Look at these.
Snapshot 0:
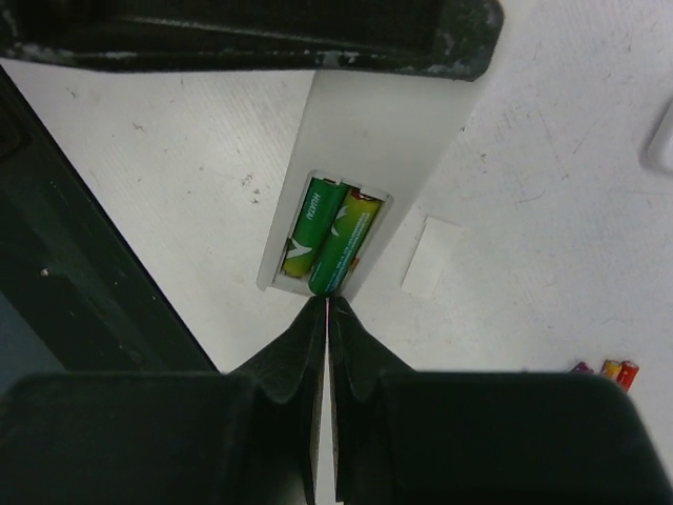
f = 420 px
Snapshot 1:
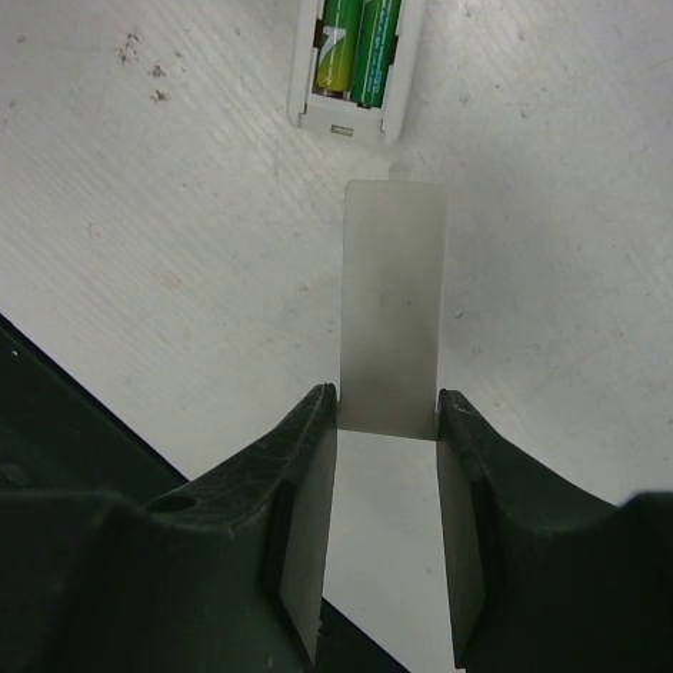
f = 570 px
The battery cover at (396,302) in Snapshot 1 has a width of 2.3 cm.
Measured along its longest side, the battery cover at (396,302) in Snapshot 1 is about 6.2 cm.
